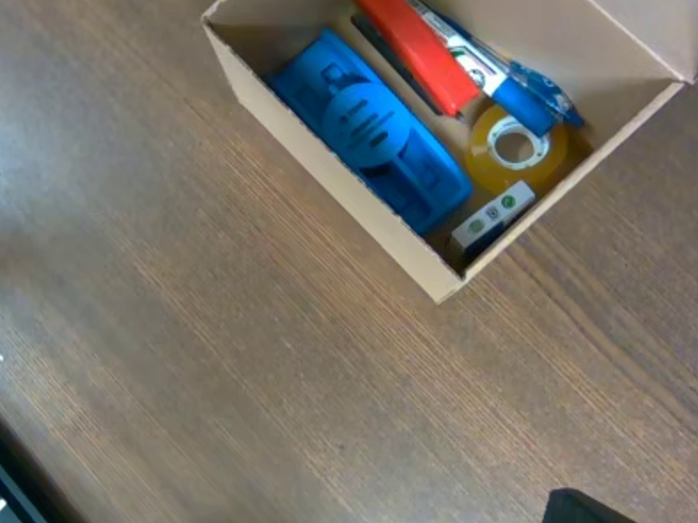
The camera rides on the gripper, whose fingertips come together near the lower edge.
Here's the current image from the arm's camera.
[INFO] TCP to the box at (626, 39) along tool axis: 0.222 m
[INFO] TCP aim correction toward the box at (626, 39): Right 0.165 m / up 0.072 m
